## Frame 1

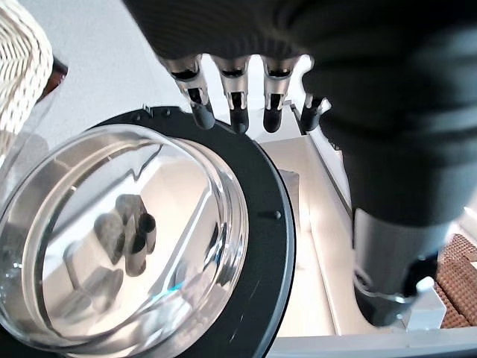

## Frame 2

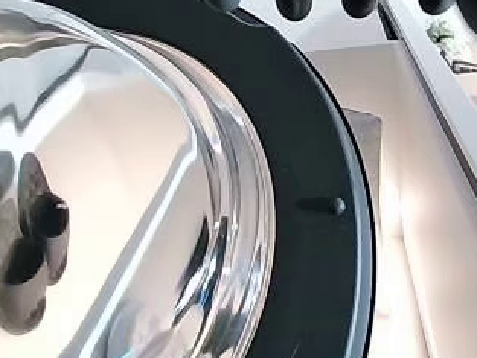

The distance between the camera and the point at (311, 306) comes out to 24.6 centimeters.
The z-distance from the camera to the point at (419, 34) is 80.1 centimeters.
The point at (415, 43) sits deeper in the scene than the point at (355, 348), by 54.2 centimeters.
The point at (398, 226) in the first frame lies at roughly 6.6 centimeters from the camera.
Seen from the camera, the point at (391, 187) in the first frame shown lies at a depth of 6.1 centimeters.
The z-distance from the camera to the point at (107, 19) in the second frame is 35.4 centimeters.
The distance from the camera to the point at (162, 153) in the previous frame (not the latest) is 30.3 centimeters.
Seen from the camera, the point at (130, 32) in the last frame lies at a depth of 34.6 centimeters.
